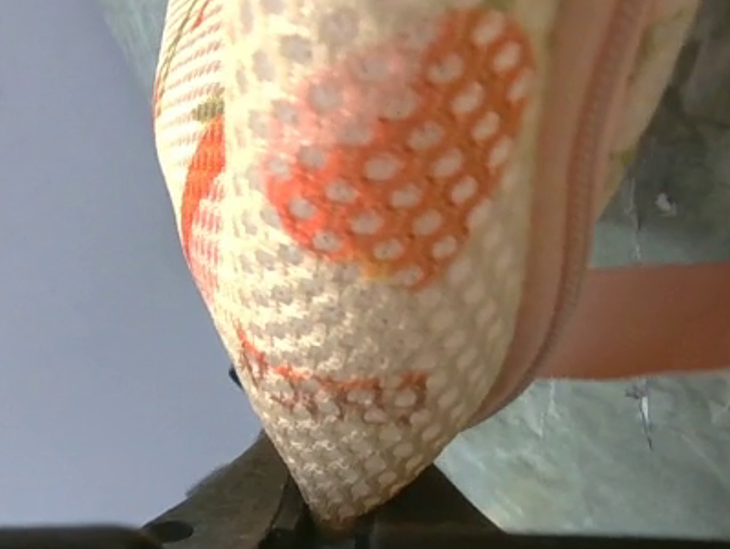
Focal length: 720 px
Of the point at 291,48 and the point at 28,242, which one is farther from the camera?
point at 28,242
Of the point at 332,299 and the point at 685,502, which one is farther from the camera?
point at 685,502
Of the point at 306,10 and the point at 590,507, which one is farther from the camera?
point at 590,507
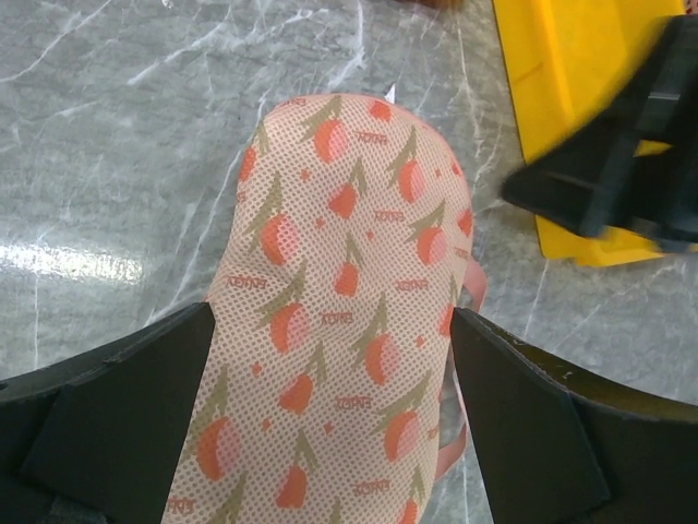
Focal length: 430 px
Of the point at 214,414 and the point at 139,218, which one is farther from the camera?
point at 139,218
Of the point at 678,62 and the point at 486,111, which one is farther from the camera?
point at 486,111
